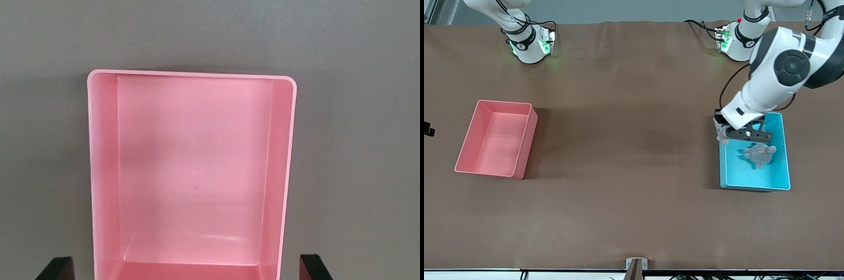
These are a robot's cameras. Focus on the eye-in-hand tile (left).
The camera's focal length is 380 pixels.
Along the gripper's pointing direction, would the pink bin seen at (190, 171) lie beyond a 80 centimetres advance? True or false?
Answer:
false
